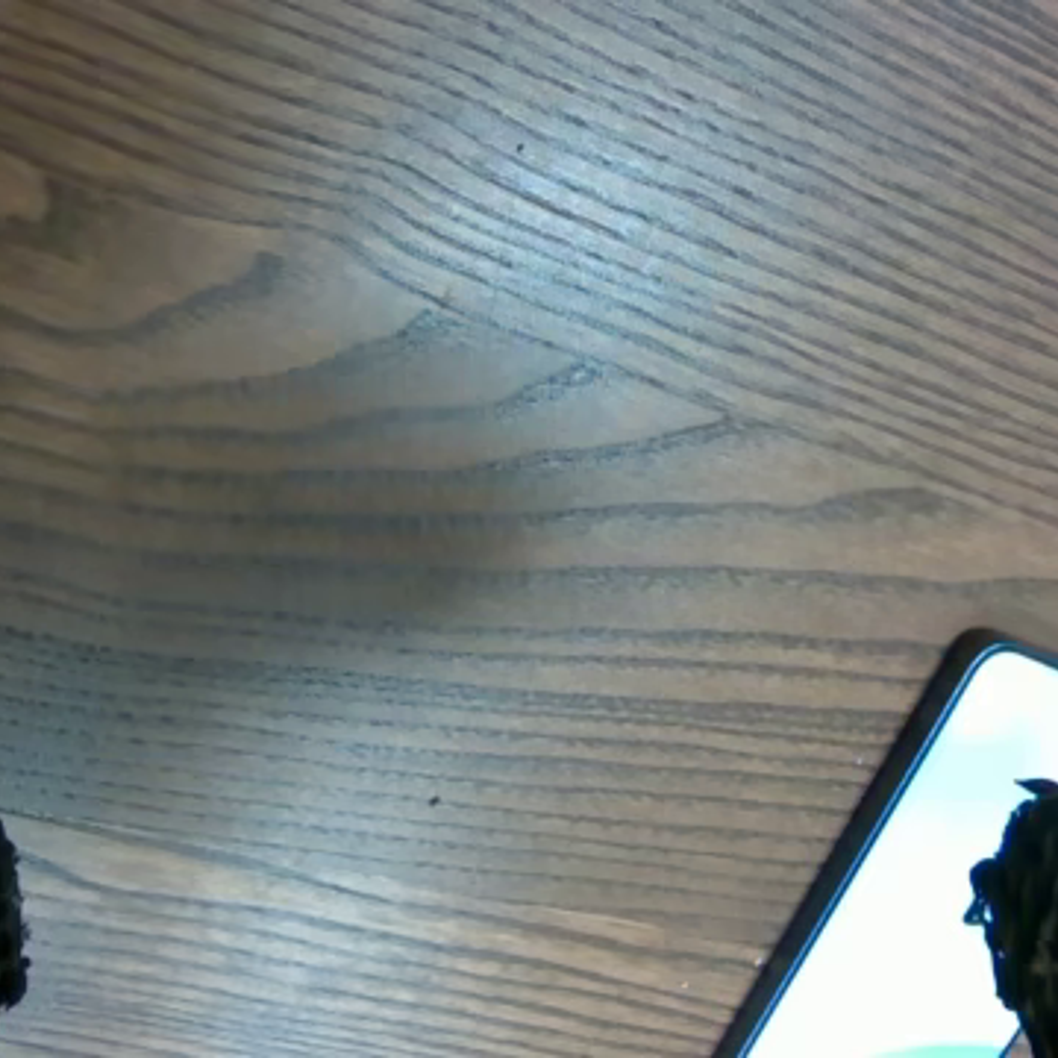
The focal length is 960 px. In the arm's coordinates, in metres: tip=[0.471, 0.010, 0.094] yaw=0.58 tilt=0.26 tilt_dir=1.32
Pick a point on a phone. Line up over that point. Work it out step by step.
Phone: pixel (877, 988)
Going straight down, the gripper lands at: (380, 558)
Error right in the picture ~ 0.123 m
Error up in the picture ~ -0.119 m
Picture right, in the arm's axes = (cos(yaw), sin(yaw)) = (cos(0.58), sin(0.58)) = (0.836, 0.548)
Picture up, in the arm's axes = (-sin(yaw), cos(yaw)) = (-0.548, 0.836)
Move = error right * picture right + error up * picture up = 0.123 * (0.836, 0.548) + (-0.119) * (-0.548, 0.836) = (0.168, -0.032) m
Target = tip + move = (0.471, 0.010) + (0.168, -0.032) = (0.639, -0.022) m
Distance to move = sqrt(0.168**2 + (-0.032)**2) = 0.171 m
Lined up before the move (within 0.02 m)? 0.171 >= 0.02, so no
